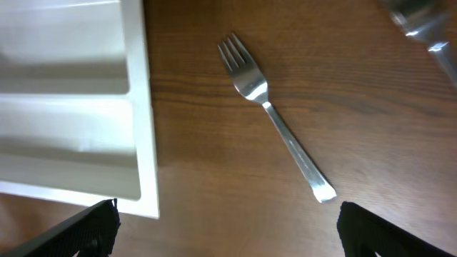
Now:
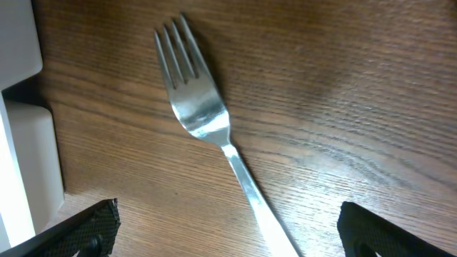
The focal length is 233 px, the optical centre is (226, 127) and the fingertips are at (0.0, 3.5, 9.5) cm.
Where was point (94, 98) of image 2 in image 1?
[180, 91]
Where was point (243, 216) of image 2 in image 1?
[284, 159]
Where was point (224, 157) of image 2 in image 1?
[266, 115]
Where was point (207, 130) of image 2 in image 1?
[255, 94]
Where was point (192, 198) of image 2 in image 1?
[246, 151]
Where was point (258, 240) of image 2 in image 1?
[298, 178]
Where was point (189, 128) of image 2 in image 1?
[244, 94]
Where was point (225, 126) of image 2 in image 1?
[265, 91]
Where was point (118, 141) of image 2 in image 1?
[195, 119]
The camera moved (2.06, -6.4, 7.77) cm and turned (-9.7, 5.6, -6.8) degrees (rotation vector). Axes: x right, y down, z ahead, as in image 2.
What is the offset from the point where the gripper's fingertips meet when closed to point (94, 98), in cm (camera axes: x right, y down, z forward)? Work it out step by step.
Same point in image 1: (180, 91)
Lens distortion: small
Corrected for the turn = (180, 91) rotated by (9.7, -5.6, 6.8) degrees = (161, 41)
Shift in x = 161 - 94 = 67 px
Pixels from centre = 161 - 226 = -65 px
Depth = (focal length × move right - pixels from centre × move ahead) / shift = (233 × 2.06 - (-65) × 7.77) / 67 = (479.98 - (-505.05)) / 67 = 985.03 / 67 = 14.7 cm
Right of the camera = (x - centre x) × depth / focal length = (94 - 226) × 14.7 / 233 = -8.3 cm
Down from the camera = (y - centre y) × depth / focal length = (98 - 127) × 14.7 / 233 = -1.8 cm
Offset = (right, down, depth) - fingertips = (-8.3, -1.8, 14.7) - (0.0, 3.5, 9.5) = (-8.3, -5.3, 5.2) cm
Would the fingertips close on that exact spot? no
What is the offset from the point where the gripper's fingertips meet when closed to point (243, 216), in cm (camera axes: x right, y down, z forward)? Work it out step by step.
Same point in image 1: (284, 159)
Lens distortion: small
Corrected for the turn = (284, 159) rotated by (9.7, -5.6, 6.8) degrees = (258, 124)
Shift in y = 124 - 216 = -92 px
Pixels from centre = 124 - 127 = -3 px
Depth = (focal length × move down - pixels from centre × move ahead) / shift = (233 × (-6.4) - (-3) × 7.77) / (-92) = (-1491.2 - (-23.31)) / (-92) = -1467.89 / (-92) = 16.0 cm
Right of the camera = (x - centre x) × depth / focal length = (243 - 226) × 16.0 / 233 = 1.2 cm
Down from the camera = (y - centre y) × depth / focal length = (216 - 127) × 16.0 / 233 = 6.1 cm
Offset = (right, down, depth) - fingertips = (1.2, 6.1, 16.0) - (0.0, 3.5, 9.5) = (1.2, 2.6, 6.5) cm
Would the fingertips close on that exact spot? no
